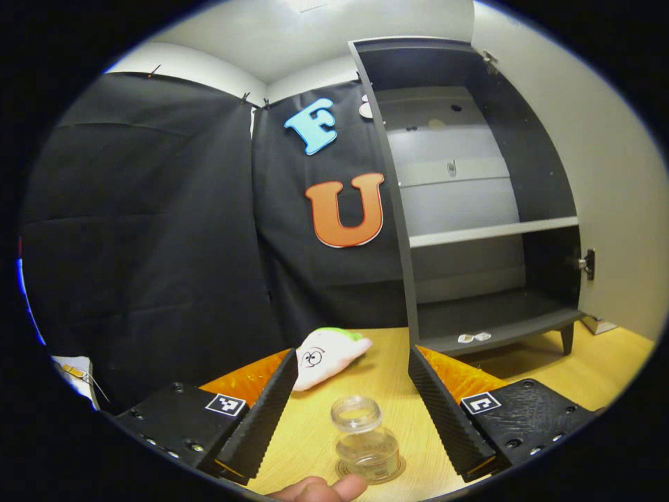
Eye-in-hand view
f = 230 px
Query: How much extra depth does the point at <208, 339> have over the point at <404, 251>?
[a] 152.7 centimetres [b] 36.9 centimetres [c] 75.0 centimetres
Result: [b] 36.9 centimetres
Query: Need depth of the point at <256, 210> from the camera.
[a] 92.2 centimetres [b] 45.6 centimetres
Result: [a] 92.2 centimetres
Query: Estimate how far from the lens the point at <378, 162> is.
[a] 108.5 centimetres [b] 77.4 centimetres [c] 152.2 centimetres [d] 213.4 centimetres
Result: [b] 77.4 centimetres
